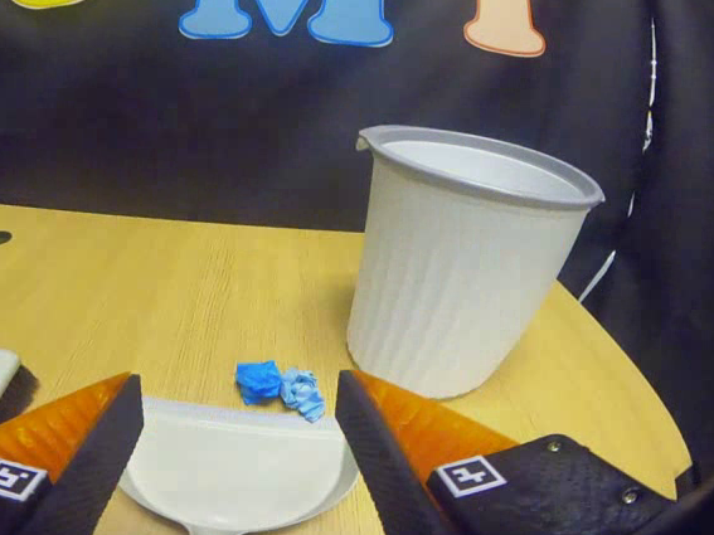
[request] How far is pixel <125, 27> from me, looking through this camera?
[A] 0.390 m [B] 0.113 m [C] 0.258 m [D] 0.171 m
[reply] A
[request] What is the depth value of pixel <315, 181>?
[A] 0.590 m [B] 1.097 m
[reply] A
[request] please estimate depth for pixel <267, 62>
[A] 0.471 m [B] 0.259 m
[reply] A
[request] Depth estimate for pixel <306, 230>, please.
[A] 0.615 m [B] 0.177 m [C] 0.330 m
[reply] A
